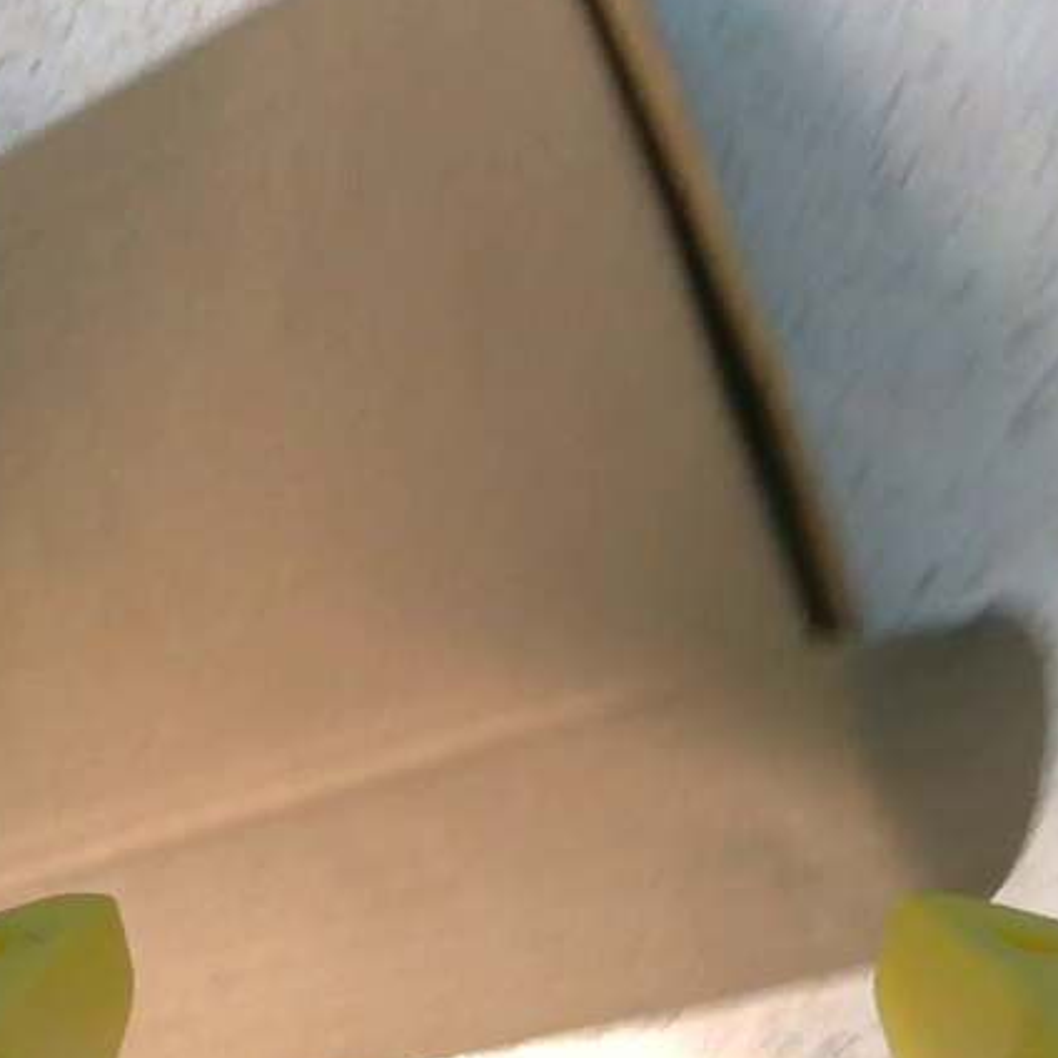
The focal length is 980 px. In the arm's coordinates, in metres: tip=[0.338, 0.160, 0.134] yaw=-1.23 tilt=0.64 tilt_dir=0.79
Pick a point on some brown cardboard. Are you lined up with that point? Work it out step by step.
Brown cardboard: at (330, 595)
Going straight down, the gripper lands at: (633, 835)
Offset right in the image ≈ -0.053 m
Offset up in the image ≈ 0.041 m
Image right, in the arm's axes = (cos(yaw), sin(yaw)) = (cos(-1.23), sin(-1.23)) = (0.334, -0.942)
Image up, in the arm's axes = (-sin(yaw), cos(yaw)) = (0.942, 0.334)
Move = offset right × image right + offset up × image up = -0.053 × (0.334, -0.942) + 0.041 × (0.942, 0.334) = (0.021, 0.064) m
Goal = tip + move = (0.338, 0.160) + (0.021, 0.064) = (0.359, 0.224) m
Length of the move = √(0.021² + 0.064²) = 0.067 m
Lined up (within 0.02 m)? 0.067 ≥ 0.02, so no
